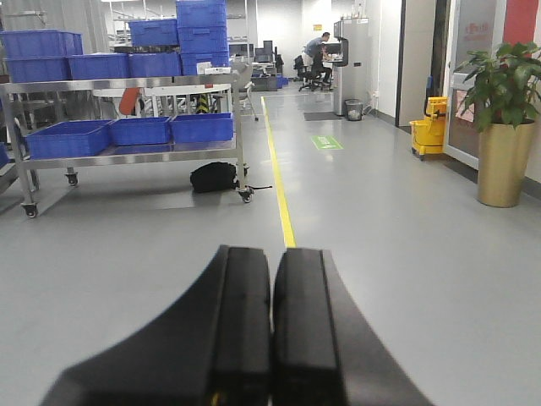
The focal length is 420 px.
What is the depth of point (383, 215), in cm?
250.4
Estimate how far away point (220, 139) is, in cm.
301.4
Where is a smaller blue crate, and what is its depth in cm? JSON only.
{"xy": [128, 131], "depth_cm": 296.2}
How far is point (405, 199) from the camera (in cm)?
274.0
